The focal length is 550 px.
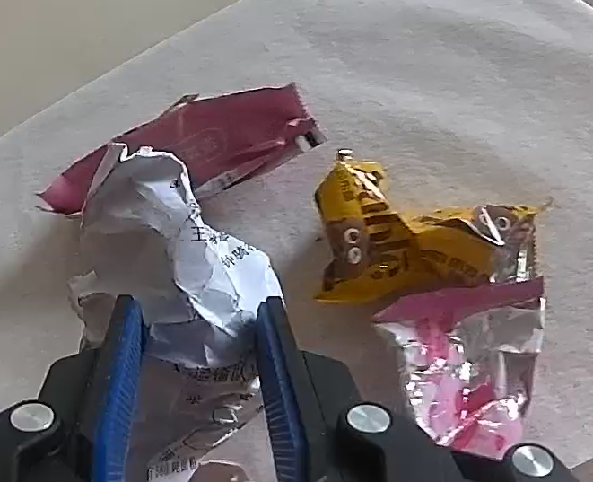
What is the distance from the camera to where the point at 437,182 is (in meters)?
0.28

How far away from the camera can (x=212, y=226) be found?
0.30 m

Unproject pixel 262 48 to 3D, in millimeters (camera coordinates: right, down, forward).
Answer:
(-22, -134, 369)

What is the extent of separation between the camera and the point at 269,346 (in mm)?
105

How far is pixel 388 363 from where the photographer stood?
0.24 metres

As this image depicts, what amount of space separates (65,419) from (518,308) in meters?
0.20

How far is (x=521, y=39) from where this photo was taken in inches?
12.73

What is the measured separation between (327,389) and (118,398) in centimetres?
3.6

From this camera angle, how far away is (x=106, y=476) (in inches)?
2.83

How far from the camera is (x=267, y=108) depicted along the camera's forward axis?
10.64 inches

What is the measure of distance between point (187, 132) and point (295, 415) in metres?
0.21

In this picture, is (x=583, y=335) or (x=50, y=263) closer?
(x=583, y=335)

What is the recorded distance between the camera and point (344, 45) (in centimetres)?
35.4

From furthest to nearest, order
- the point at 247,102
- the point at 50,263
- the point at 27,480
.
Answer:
the point at 50,263 > the point at 247,102 > the point at 27,480

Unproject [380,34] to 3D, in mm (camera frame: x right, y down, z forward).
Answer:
(61, -137, 352)

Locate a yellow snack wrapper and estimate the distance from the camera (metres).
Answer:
(411, 244), 0.236 metres

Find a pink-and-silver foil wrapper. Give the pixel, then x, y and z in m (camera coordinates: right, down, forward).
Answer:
[474, 365], at (0.075, 0.052, 0.218)

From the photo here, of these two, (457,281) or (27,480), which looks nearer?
(27,480)

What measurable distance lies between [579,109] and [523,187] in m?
0.07
